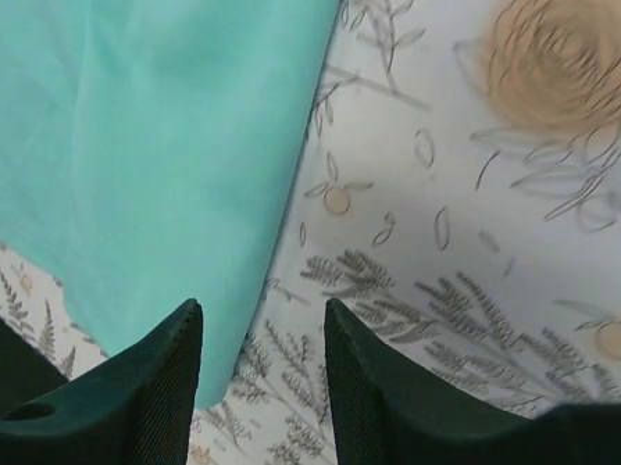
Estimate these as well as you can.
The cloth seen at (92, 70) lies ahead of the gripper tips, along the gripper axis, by 106 mm.
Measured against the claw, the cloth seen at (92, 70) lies left.
